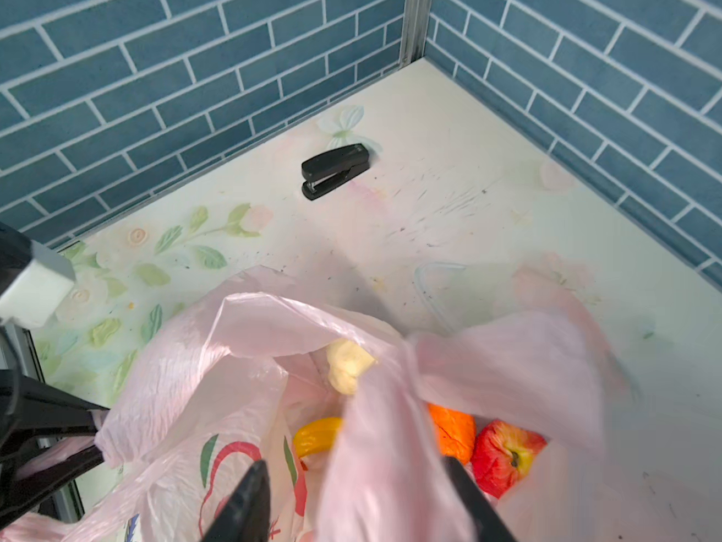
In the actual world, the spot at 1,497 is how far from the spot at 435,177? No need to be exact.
Best guess: 53 centimetres.
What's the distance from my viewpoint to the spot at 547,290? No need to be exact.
Its depth is about 48 centimetres.
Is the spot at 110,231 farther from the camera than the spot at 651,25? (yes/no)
Yes.
